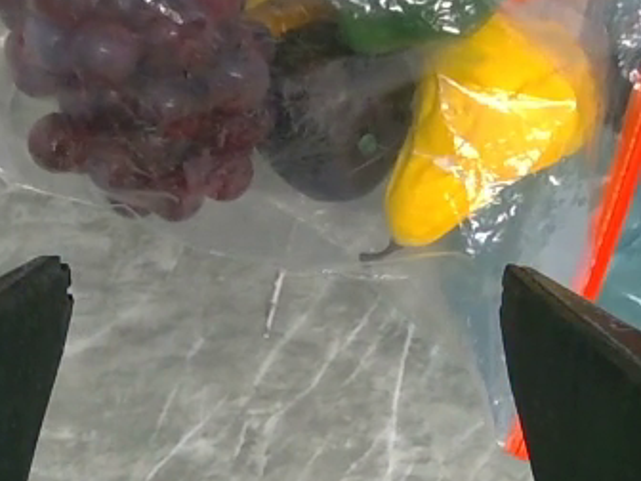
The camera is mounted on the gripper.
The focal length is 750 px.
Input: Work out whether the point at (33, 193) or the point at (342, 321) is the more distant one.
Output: the point at (342, 321)
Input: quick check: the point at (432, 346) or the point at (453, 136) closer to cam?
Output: the point at (453, 136)
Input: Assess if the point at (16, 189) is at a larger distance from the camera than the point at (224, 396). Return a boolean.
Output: false
